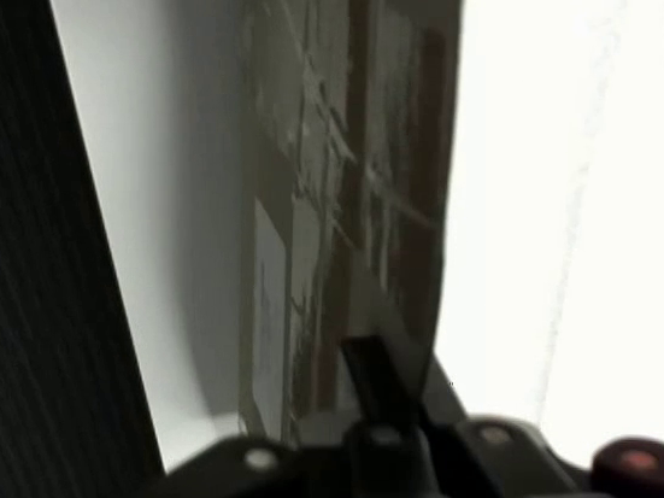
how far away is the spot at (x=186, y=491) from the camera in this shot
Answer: 11.0 centimetres
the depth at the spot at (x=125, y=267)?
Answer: 37.0 centimetres
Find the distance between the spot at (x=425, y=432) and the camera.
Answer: 14.0 centimetres
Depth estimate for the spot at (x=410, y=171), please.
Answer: 14.2 centimetres
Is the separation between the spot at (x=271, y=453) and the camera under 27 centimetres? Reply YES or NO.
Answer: YES
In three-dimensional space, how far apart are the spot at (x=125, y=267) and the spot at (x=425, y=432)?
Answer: 25.2 centimetres
